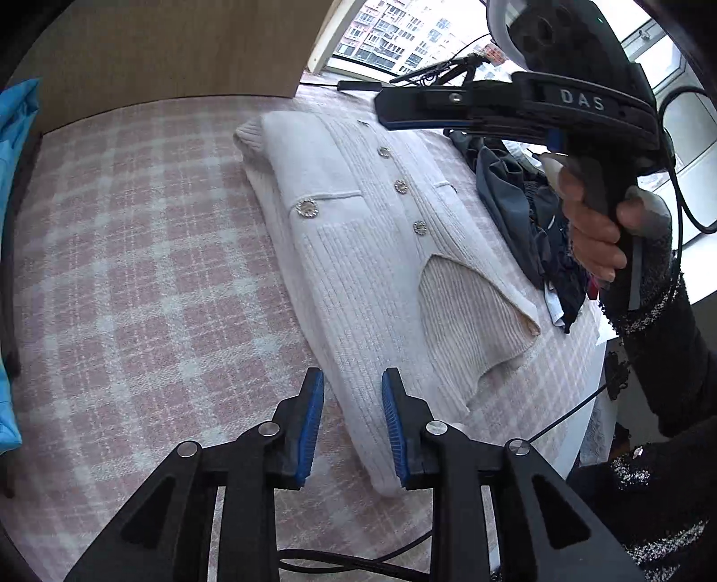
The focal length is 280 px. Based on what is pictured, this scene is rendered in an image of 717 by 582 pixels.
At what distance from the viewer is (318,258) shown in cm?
14.8

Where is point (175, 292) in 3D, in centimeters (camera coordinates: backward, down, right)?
(-14.0, -0.4, -10.8)

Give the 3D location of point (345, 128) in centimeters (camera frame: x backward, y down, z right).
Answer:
(-18.7, -13.5, -0.8)

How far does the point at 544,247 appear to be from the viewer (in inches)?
13.29

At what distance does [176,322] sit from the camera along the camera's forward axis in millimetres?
135

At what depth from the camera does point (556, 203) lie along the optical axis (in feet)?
1.130

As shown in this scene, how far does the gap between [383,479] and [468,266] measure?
0.472 ft

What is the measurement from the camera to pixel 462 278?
17.7 cm

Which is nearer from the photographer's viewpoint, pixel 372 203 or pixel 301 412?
pixel 301 412

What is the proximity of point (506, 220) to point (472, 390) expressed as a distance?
0.964ft

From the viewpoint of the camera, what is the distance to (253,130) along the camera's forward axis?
0.165 m

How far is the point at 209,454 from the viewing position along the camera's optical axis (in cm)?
6.5

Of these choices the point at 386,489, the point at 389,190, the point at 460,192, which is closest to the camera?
the point at 386,489

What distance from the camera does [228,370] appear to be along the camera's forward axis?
0.456 feet

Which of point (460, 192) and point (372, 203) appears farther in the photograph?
point (460, 192)

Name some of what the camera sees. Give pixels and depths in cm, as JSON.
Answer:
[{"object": "pink plaid cloth", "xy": [135, 269], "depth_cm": 13.1}, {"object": "white cardigan", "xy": [359, 251], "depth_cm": 15.7}]

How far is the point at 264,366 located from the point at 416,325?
9.2 cm

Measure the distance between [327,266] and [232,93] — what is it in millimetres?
260
